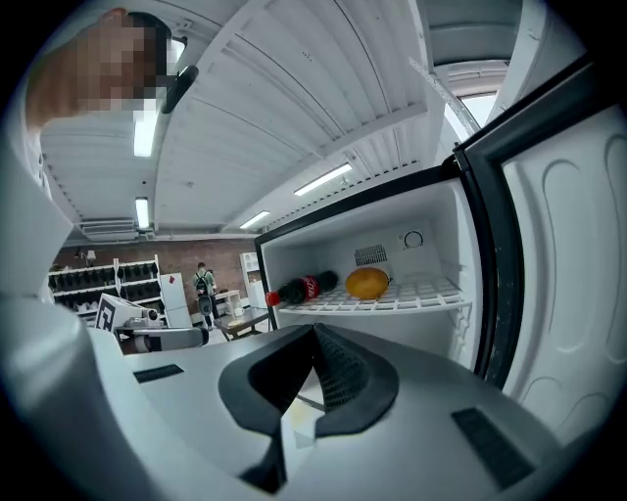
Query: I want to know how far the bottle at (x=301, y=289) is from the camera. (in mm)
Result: around 320 mm
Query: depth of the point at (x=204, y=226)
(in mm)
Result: around 3543 mm
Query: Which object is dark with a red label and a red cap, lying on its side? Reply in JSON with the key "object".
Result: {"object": "bottle"}
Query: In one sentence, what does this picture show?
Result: A gripper is in front of an open fridge whose wire shelf holds a cola bottle and a round orange-yellow item.
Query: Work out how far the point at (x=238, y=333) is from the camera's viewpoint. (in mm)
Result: around 1687 mm
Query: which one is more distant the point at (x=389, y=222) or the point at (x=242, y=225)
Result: the point at (x=242, y=225)
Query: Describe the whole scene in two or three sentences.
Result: A wide-angle camera looks past a gripper with dark jaws toward an open fridge, where a bottle and a round orange-yellow item rest on a white wire rack. Behind it is a large room with a white ceiling, strip lights and shelves of dark items. A person stands in the background, and a blurred hand is at the upper left.
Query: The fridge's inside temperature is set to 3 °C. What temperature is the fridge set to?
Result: 3 °C
